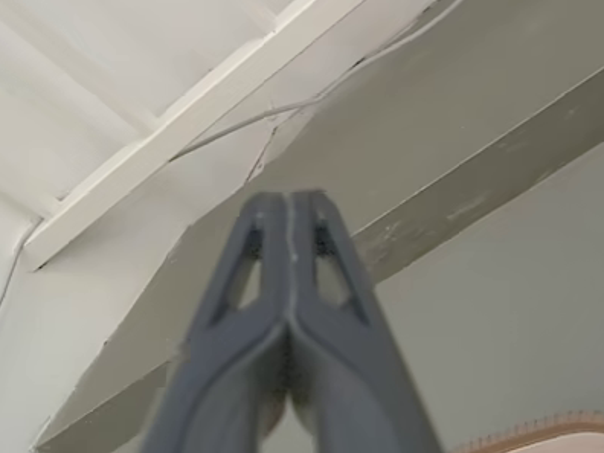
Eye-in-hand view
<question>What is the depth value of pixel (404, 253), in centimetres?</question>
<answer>From where the picture was taken, pixel (404, 253) is about 78.8 cm away.</answer>
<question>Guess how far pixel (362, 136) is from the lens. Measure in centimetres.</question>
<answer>Looking through the camera, pixel (362, 136) is about 88.1 cm away.</answer>
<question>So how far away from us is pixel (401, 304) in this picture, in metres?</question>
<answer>The depth of pixel (401, 304) is 0.772 m.</answer>
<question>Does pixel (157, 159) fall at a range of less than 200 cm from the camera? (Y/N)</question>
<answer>Y</answer>
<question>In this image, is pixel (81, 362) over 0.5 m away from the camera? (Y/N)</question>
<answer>Y</answer>
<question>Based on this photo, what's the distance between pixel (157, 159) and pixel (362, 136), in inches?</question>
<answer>Measured point to point, pixel (157, 159) and pixel (362, 136) are 9.5 in apart.</answer>
